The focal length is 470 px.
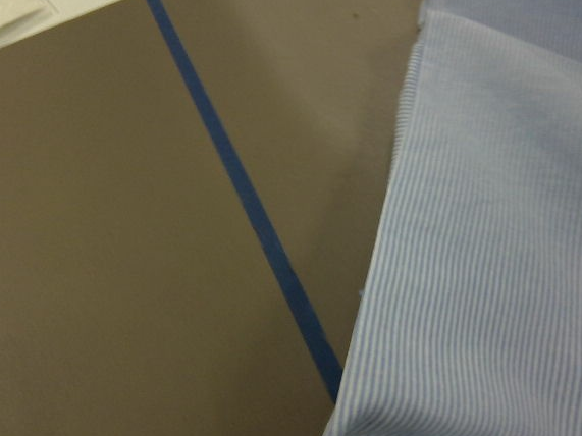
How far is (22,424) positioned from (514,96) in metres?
0.307

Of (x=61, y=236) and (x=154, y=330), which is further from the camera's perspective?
(x=61, y=236)

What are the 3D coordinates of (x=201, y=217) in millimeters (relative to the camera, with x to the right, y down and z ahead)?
(-49, 0, 258)

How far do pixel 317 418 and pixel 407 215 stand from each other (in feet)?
0.343

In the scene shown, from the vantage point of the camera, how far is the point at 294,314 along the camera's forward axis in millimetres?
226

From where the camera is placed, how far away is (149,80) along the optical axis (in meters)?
0.313

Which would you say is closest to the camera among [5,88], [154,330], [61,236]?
[154,330]

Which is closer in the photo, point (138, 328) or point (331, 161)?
point (138, 328)

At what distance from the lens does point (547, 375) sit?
0.668 ft

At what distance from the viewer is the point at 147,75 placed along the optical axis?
316 millimetres

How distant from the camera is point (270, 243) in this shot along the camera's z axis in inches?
9.66

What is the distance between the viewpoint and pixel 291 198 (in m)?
0.257

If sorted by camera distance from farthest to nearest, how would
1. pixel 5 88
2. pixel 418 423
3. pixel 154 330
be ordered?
pixel 5 88 > pixel 154 330 > pixel 418 423

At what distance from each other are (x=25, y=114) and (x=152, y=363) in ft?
0.640

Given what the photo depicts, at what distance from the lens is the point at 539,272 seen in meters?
0.225

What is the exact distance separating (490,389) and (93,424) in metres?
0.175

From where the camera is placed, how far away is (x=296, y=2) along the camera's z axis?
0.335 m

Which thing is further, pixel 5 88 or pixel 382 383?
pixel 5 88

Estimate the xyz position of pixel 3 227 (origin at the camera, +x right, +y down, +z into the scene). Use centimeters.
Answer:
(-16.3, 0.6, 27.0)

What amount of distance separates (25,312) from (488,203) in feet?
0.798

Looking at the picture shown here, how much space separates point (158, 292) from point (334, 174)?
11.2 cm

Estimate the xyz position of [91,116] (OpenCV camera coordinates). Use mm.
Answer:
(-127, -65, 304)

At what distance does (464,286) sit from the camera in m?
0.221
